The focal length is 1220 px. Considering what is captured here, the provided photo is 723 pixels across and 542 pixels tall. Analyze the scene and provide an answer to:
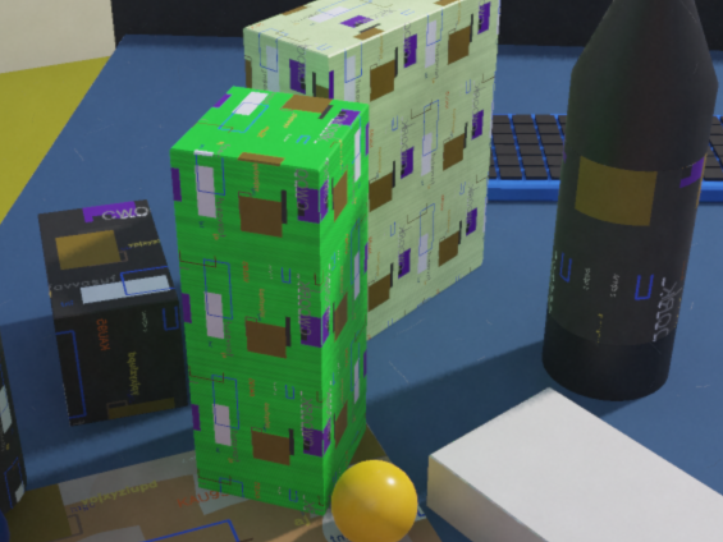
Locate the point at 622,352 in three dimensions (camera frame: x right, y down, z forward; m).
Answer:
(0.148, 0.046, 0.693)

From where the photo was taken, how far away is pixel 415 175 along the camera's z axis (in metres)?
0.736

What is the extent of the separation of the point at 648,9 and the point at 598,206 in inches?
4.19

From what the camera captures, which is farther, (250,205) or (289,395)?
(289,395)

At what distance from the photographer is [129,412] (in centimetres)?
69.4

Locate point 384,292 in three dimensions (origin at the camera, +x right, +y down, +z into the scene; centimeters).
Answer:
(1.4, 1.3, 75.6)

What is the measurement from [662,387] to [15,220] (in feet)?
1.557

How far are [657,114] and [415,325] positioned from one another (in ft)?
0.748

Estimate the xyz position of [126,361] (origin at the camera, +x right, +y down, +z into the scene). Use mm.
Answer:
(-131, 50, 675)

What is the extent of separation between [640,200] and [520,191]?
10.71 inches

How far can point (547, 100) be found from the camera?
1075 millimetres

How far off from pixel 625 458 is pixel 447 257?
22.4 cm

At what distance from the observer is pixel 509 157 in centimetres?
94.1

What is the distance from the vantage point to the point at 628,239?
65.4 centimetres

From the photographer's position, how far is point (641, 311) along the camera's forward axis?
0.679 metres

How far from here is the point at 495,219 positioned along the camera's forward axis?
2.932 ft

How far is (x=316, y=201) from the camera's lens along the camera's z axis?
52.8 centimetres

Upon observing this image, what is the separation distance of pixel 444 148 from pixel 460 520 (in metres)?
0.243

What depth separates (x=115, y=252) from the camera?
27.77 inches
